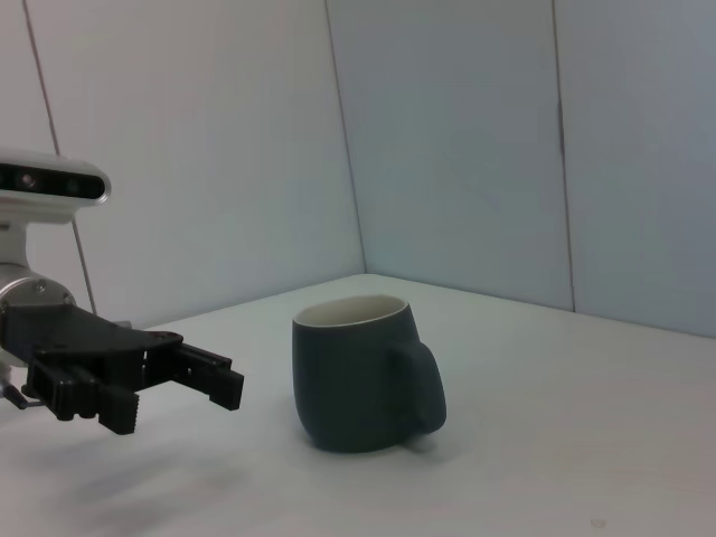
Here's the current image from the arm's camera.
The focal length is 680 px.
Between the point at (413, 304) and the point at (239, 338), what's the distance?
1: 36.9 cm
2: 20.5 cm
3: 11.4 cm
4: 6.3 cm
2

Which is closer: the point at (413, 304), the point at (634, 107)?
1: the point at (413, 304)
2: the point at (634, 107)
2

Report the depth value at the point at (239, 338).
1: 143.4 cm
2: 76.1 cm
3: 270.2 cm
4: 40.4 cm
2

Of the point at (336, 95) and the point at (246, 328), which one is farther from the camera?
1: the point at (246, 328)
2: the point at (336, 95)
2

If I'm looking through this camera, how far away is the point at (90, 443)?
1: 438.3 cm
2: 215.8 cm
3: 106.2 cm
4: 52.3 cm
4

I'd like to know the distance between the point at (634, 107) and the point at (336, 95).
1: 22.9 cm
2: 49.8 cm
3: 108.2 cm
2

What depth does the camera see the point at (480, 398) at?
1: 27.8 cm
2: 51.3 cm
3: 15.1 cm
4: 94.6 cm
2

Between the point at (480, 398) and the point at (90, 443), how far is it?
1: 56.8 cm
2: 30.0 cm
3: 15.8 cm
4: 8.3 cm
2

